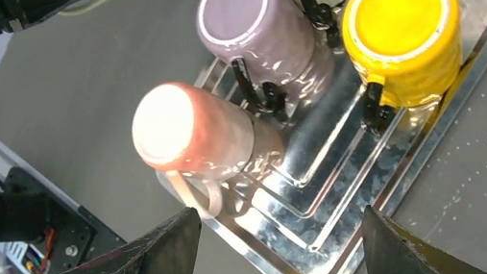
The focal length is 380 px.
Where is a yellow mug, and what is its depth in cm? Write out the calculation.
Location: (401, 16)
Edge pixels: (348, 55), (460, 25)
Size in the image = √((460 − 348)² + (55 − 25)²) = 116 px
True size ≈ 7.8 cm
Depth = focal length × true size / size in the image = 380 × 7.8 / 116 = 25.6 cm
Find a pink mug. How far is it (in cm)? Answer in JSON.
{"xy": [192, 137], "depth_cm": 32.1}
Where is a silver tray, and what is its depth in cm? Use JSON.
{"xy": [291, 216], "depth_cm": 37.0}
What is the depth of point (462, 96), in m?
0.32
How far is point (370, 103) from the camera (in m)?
0.29
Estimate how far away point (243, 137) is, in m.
0.38
